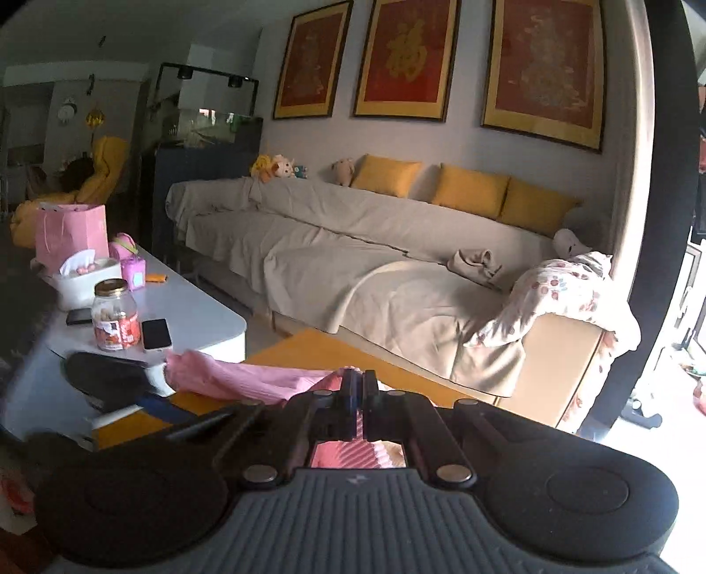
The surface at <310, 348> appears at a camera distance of 0.57 metres.
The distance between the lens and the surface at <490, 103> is 1.49 metres.
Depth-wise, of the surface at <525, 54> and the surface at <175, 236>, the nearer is the surface at <525, 54>.
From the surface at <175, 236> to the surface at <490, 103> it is 2.25 metres.
